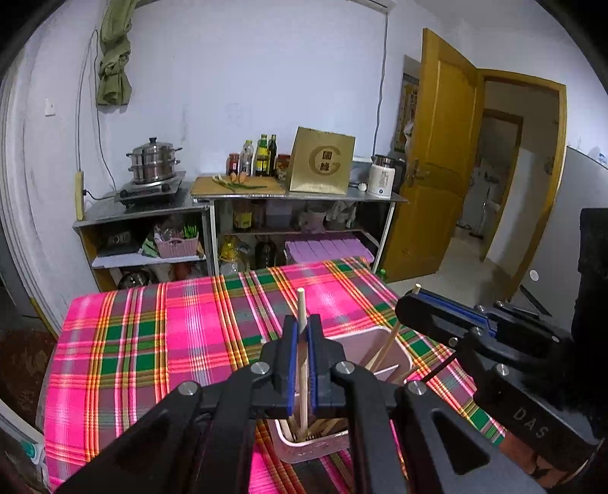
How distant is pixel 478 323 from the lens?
90 millimetres

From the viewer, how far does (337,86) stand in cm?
120.7

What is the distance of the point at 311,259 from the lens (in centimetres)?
135.0

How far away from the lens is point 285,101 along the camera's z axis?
1190mm

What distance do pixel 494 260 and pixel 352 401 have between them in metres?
3.336

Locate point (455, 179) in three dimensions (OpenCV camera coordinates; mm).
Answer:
(1199, -636, 1449)

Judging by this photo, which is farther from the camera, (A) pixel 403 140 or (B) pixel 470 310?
(A) pixel 403 140

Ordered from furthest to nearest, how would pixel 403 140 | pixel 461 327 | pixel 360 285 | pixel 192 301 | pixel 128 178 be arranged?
pixel 403 140 → pixel 128 178 → pixel 360 285 → pixel 192 301 → pixel 461 327

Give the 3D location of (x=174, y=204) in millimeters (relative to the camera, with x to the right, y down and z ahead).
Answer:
(-561, -253, 915)

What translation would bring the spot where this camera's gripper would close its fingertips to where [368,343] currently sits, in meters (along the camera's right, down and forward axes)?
(0.081, 0.064, 0.129)

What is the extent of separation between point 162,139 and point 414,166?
1551 mm

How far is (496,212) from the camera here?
2653mm

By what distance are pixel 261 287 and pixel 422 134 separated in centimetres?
135.6

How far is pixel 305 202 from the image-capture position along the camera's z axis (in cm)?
155.0

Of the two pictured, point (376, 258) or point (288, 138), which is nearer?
point (288, 138)

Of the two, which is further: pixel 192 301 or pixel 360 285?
pixel 360 285

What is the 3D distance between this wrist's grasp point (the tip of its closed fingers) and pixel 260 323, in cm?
31.0

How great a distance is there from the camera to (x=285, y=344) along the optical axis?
0.094m

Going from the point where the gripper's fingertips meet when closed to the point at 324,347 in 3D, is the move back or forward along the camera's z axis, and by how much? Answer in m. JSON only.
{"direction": "back", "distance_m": 0.038}

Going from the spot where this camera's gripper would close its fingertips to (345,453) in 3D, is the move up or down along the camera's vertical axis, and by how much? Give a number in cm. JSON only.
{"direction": "down", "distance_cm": 21.8}

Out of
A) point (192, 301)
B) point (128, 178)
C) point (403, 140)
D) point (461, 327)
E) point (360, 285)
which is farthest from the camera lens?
point (403, 140)

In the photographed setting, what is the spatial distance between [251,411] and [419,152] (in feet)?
5.115

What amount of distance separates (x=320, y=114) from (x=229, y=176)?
28.14 inches

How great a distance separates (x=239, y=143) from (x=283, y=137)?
27.9cm

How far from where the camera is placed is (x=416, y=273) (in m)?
1.855

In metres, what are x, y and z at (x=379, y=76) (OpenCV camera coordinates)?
(0.562, -1.315, 1.206)

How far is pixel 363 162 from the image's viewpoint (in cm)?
131.3
